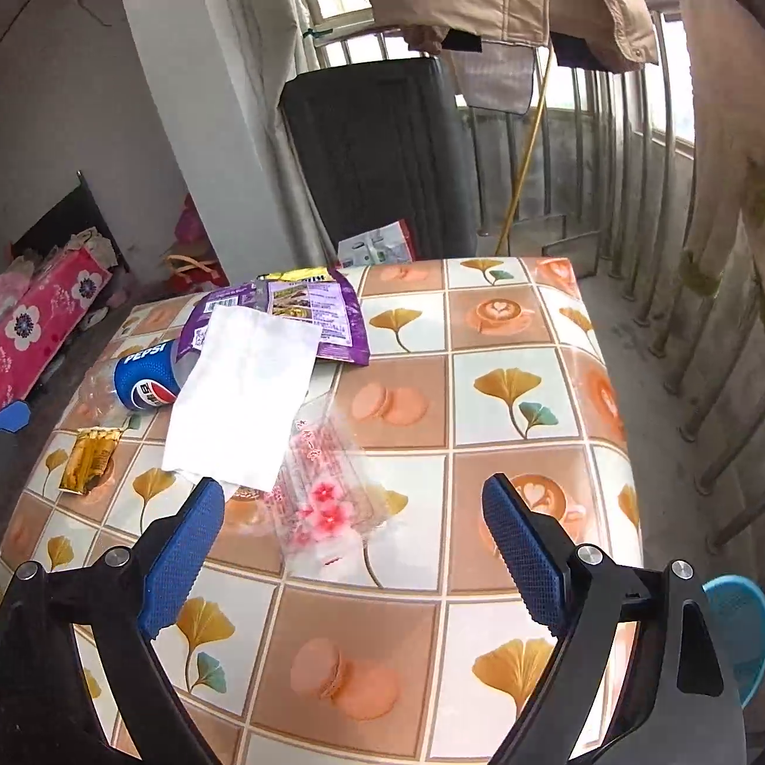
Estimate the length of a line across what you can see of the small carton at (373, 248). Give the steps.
True size: about 20.0 cm
Opposite edges: (337, 257), (407, 240)
Apparent size = sqrt((407 - 337)^2 + (257 - 240)^2) = 72 px
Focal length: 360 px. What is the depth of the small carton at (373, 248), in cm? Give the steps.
Distance = focal length * true size / apparent size = 360 * 20.0 / 72 = 100.0 cm
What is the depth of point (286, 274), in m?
0.42
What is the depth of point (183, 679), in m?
0.15
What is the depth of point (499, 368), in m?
0.27
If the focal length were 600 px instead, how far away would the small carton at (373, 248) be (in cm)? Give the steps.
Distance = focal length * true size / apparent size = 600 * 20.0 / 72 = 166.7 cm
